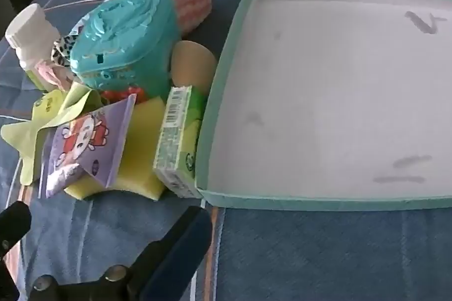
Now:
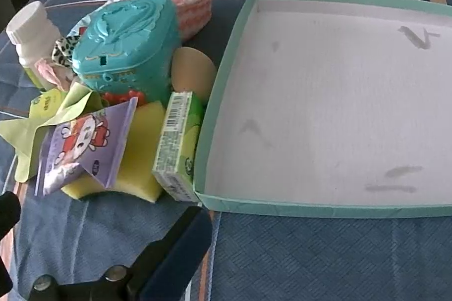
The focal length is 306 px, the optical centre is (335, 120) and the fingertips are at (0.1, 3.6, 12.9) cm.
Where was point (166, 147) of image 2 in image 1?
[166, 144]
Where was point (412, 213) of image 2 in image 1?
[421, 205]
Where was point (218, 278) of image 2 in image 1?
[223, 276]
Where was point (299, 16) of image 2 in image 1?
[302, 5]
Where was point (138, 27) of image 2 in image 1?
[134, 23]
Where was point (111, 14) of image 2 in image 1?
[107, 11]
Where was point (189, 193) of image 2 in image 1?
[191, 189]
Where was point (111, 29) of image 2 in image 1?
[107, 27]
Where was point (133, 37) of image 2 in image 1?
[130, 33]
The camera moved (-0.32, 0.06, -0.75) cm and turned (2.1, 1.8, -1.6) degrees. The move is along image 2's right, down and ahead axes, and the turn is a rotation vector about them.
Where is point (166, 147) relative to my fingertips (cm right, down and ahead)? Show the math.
Match in image 1: (166, 144)
Lens distortion: noticeable, but triangulation still works here
Corrected for the turn = (166, 144) rotated by (-2.1, -1.8, 1.6) degrees = (152, 151)
Disparity in x = 152 - 166 = -14 px
Pixels from centre = 152 - 335 = -183 px
Depth = (focal length * move right - pixels from centre * move ahead) / disparity = (306 * (-0.32) - (-183) * (-0.75)) / (-14) = (-97.92 - 137.25) / (-14) = -235.17 / (-14) = 16.8 cm
Right of the camera ≈ -10.5 cm
Down from the camera ≈ 1.7 cm
From the fingertips = (right, down, depth) - fingertips = (-10.5, 1.7, 16.8) - (0.1, 3.6, 12.9) = (-10.6, -1.9, 3.9) cm
Between the fingers? no
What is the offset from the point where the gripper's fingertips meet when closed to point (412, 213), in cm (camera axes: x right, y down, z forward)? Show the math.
Match in image 1: (421, 205)
Lens distortion: small
Corrected for the turn = (421, 205) rotated by (-2.1, -1.8, 1.6) degrees = (409, 219)
Disparity in y = 219 - 213 = 6 px, too small to triangulate
Estimated depth ≈ 19.2 cm
Right of the camera ≈ 5.1 cm
Down from the camera ≈ 6.2 cm
From the fingertips = (right, down, depth) - fingertips = (5.1, 6.2, 19.2) - (0.1, 3.6, 12.9) = (5.0, 2.6, 6.3) cm
Between the fingers? no
